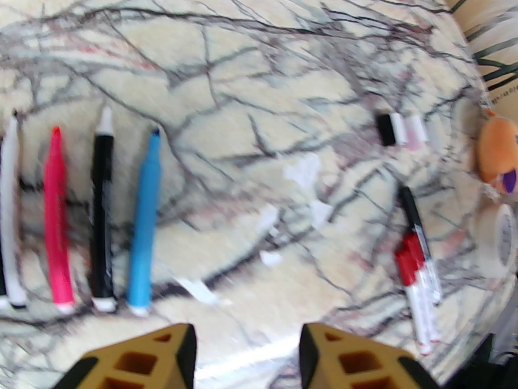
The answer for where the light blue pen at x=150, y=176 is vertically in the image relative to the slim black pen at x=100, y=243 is up.
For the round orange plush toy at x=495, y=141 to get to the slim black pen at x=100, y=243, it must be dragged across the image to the left.
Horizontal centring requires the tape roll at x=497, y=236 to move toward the left.
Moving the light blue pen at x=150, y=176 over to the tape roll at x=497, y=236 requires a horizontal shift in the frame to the right.
